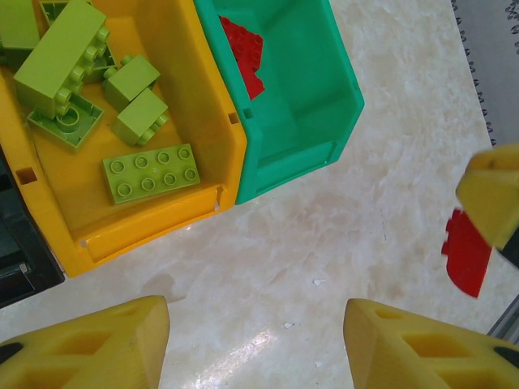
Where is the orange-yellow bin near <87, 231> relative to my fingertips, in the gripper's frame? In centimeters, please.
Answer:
The gripper should go 10.1 cm to the left, 3.0 cm down and 9.2 cm forward.
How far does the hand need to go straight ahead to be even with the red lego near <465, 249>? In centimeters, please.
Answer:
8.5 cm forward.
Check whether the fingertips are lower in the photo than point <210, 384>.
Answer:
No.
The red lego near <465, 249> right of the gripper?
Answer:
Yes.
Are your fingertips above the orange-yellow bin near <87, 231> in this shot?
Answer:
No.
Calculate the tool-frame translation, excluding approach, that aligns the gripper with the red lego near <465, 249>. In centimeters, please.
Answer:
Aligning the claw with the red lego near <465, 249> in the end effector's frame takes 12.3 cm to the right and 3.7 cm down.
